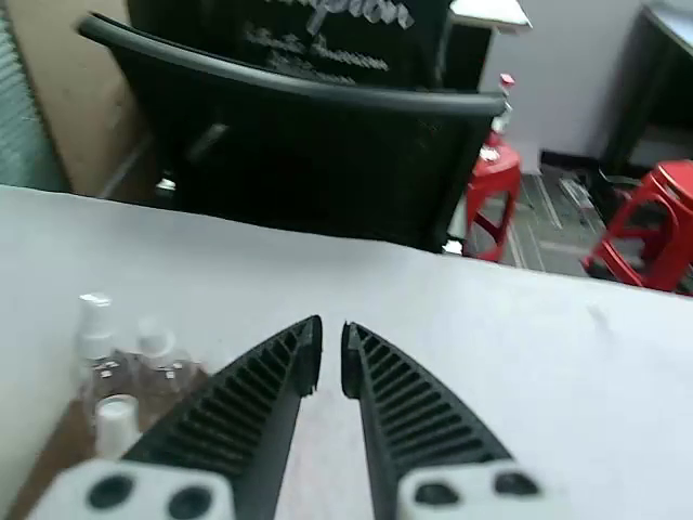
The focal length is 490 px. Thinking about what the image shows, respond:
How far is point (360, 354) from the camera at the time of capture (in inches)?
4.65

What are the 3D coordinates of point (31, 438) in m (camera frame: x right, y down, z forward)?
(-0.262, 0.145, 0.398)

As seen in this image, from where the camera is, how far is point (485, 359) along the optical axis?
0.519m

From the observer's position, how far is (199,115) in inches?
24.79

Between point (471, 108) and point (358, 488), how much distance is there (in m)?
0.388

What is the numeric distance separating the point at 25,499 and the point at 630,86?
2.580 metres

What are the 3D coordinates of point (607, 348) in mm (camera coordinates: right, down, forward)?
(287, 99, 553)

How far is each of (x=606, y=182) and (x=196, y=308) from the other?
229.8 cm

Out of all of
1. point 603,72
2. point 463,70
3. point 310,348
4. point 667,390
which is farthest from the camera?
point 603,72

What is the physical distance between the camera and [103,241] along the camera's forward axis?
0.585m

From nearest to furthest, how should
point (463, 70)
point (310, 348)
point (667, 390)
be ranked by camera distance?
point (310, 348), point (667, 390), point (463, 70)

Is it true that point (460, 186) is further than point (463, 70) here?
No

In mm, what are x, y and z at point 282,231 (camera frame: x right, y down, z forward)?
(-93, -38, 638)

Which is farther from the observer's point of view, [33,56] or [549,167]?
[549,167]

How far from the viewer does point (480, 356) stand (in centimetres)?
52.1

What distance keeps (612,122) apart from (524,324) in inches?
85.64

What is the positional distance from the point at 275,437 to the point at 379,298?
469 millimetres

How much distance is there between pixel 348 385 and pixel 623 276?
1826 mm

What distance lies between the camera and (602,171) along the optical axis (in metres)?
2.426

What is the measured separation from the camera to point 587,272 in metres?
1.863

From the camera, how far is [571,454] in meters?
0.447

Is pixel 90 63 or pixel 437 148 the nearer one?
pixel 437 148

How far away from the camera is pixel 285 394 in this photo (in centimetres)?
10.9
